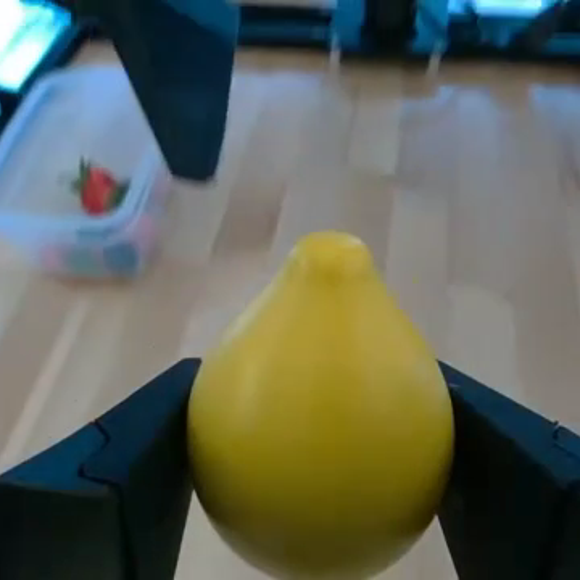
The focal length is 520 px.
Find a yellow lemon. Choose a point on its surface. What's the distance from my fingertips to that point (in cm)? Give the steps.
Where the fingertips would meet: pixel (311, 387), depth ≈ 11.0 cm
Yellow lemon: pixel (319, 432), depth ≈ 7.3 cm
Forward = object depth − fingertip depth = 7.3 − 11.0 = -3.7 cm
Right of the fingertips ≈ -0.2 cm
Down from the fingertips ≈ 0.0 cm
Total distance = √(forward² + right² + down²) = √((-3.7)² + (-0.2)² + 0.0²) = 3.7 cm
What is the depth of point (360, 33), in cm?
56.4
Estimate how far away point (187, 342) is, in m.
0.377
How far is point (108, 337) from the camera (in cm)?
38.3
